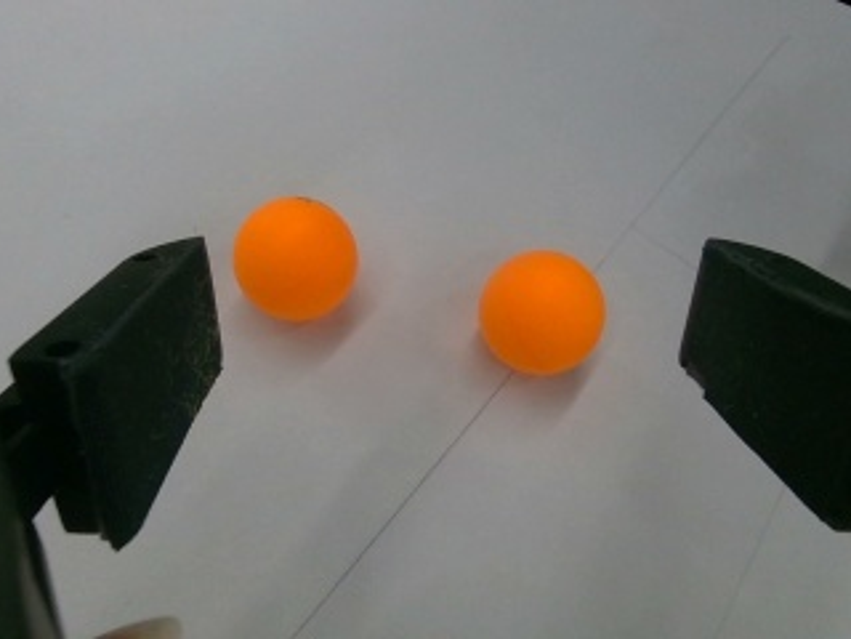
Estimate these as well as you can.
The width of the orange ball at (296, 243) is 1.5 inches.
